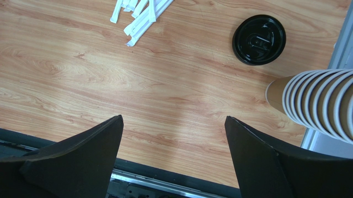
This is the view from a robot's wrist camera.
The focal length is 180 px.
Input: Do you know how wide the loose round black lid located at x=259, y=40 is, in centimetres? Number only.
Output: 9.4
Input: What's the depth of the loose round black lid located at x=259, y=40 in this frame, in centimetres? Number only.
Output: 33.5
